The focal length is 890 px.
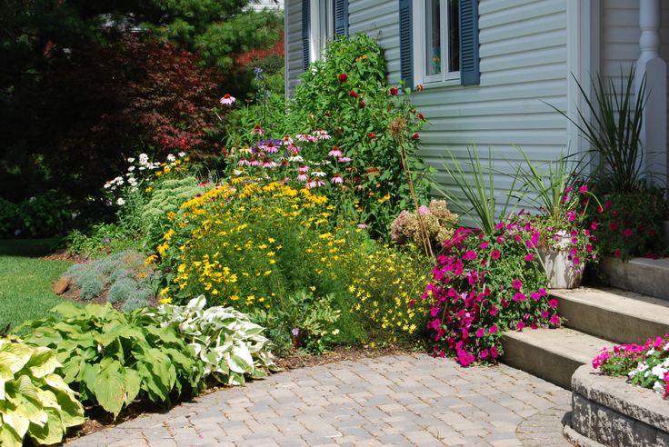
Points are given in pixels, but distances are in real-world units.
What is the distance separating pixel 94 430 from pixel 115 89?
858 centimetres

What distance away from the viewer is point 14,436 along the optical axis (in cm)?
452

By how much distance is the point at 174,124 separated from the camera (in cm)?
1318

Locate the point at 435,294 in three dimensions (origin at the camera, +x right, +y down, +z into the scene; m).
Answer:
(0.72, 0.51, 6.37)

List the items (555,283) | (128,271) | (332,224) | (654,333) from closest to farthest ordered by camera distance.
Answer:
(654,333) → (555,283) → (332,224) → (128,271)

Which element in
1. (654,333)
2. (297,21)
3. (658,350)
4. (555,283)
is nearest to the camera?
(658,350)

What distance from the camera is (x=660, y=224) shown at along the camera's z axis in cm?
636

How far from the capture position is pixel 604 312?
579cm

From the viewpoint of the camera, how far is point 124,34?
15047 millimetres

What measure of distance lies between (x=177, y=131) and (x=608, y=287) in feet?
25.5

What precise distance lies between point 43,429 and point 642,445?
9.79 feet

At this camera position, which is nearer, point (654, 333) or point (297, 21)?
point (654, 333)

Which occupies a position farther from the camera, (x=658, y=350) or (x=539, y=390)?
(x=539, y=390)

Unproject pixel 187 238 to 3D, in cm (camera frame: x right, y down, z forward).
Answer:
(-127, 13, 773)

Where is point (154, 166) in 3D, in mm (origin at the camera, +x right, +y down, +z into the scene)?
(-2461, -775, 12172)

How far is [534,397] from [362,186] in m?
3.93

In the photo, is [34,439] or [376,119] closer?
[34,439]

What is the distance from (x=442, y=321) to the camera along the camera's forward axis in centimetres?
629

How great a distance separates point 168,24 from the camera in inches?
719

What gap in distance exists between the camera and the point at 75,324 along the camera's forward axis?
5.53 m

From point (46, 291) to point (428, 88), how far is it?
4.64 m

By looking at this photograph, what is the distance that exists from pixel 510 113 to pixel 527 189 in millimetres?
789

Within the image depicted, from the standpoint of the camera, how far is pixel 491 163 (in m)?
8.29
